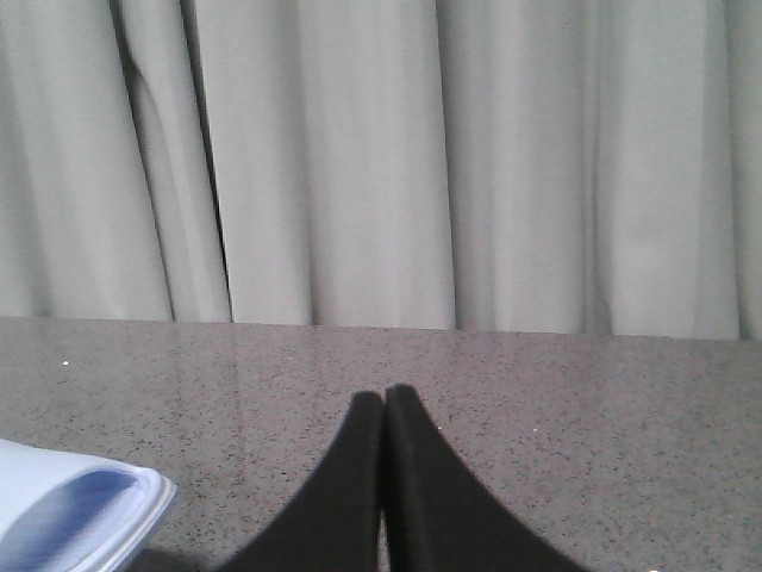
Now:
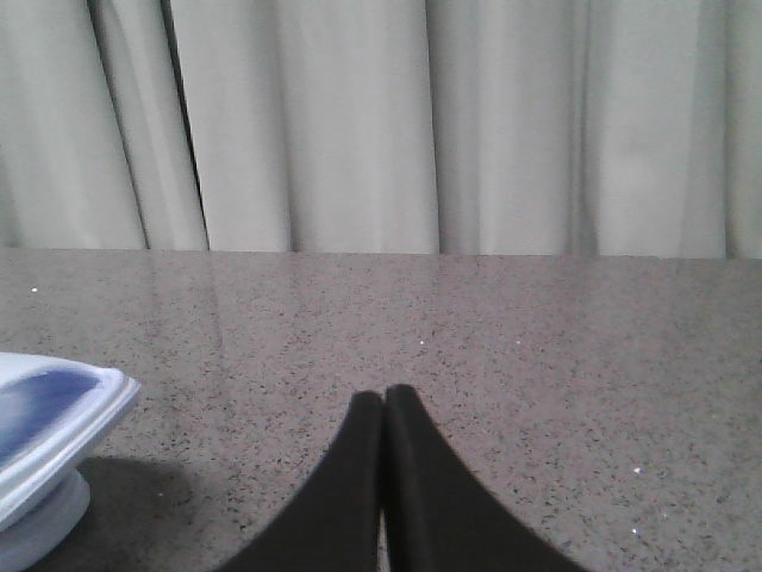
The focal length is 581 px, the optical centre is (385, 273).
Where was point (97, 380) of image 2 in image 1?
[134, 480]
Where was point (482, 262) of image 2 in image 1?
[498, 340]
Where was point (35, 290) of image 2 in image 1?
[65, 363]
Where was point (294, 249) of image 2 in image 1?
[314, 323]
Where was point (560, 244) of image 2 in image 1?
[574, 323]
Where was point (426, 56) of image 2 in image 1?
[444, 145]
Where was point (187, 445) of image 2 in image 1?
[212, 535]
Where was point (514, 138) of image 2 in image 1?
[529, 222]
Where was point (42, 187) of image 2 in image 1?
[76, 260]
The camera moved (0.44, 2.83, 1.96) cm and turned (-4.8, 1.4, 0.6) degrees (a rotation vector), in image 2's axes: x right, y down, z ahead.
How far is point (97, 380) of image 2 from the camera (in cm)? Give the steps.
Match in image 1: (134, 480)
Lens distortion: small
Without the rotation = (134, 480) rotated by (4.8, -1.4, -0.6) degrees = (126, 431)
Shift in y = 431 − 380 = 51 px
Pixels from centre = 431 − 273 = 158 px
Depth = (focal length × move down − pixels from centre × move ahead) ÷ shift = (581 × 2.83 − 158 × 1.96) ÷ 51 = (1644.23 − 309.68) ÷ 51 = 1334.55 ÷ 51 = 26.2 cm
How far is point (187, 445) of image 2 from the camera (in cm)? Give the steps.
Match in image 1: (212, 535)
Lens distortion: small
Without the rotation = (212, 535) rotated by (4.8, -1.4, -0.6) degrees = (205, 482)
Shift in y = 482 − 445 = 37 px
Pixels from centre = 482 − 273 = 209 px
Depth = (focal length × move down − pixels from centre × move ahead) ÷ shift = (581 × 2.83 − 209 × 1.96) ÷ 37 = (1644.23 − 409.64) ÷ 37 = 1234.59 ÷ 37 = 33.4 cm
